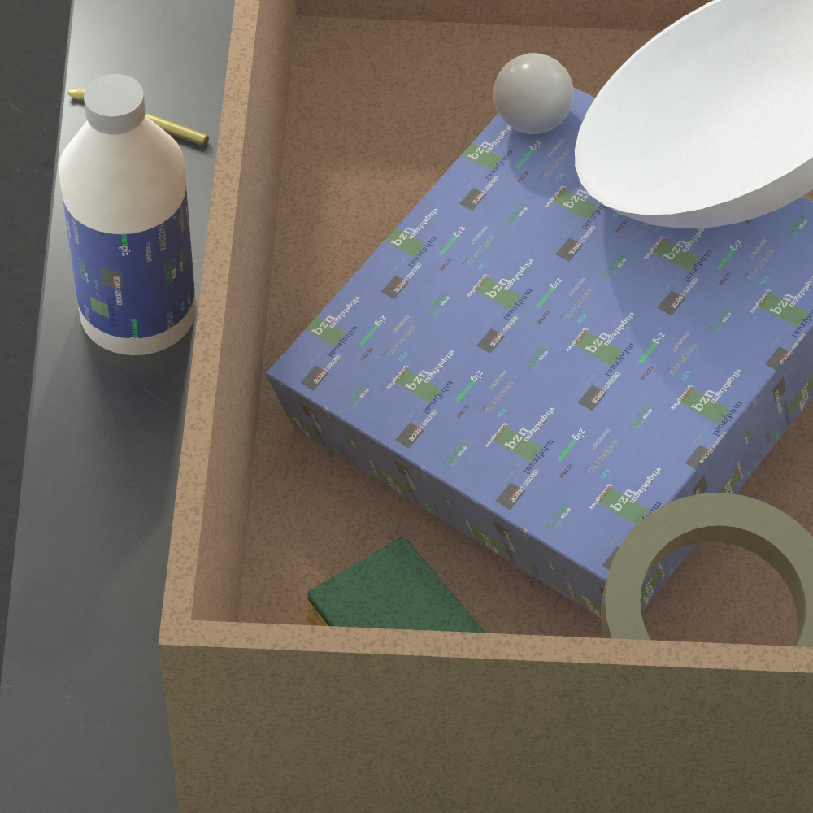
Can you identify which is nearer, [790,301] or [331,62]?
[790,301]

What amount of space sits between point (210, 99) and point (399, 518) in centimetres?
32.8

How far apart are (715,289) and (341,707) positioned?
335 mm

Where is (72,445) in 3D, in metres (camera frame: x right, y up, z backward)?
(-0.179, -0.021, -1.222)

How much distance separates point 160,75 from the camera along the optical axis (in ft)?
4.57

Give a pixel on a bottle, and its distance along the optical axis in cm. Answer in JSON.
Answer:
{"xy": [128, 223], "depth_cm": 117.2}

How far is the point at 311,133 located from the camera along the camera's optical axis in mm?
1360

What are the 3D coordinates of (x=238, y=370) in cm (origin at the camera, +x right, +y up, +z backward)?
(-8.0, 1.7, -108.7)

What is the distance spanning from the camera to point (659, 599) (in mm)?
1168

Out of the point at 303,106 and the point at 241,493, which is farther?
the point at 303,106

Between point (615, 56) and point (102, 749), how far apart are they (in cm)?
55.8

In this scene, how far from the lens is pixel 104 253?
1193 mm

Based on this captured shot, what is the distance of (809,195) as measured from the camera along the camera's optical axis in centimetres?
133.9

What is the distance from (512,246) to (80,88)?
1.110 feet

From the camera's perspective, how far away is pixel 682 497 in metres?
1.09

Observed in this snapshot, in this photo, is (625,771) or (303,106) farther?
(303,106)

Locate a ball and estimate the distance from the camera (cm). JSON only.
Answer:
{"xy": [533, 93], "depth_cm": 119.2}

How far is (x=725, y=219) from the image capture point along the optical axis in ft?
3.59

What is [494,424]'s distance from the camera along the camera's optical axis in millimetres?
1132
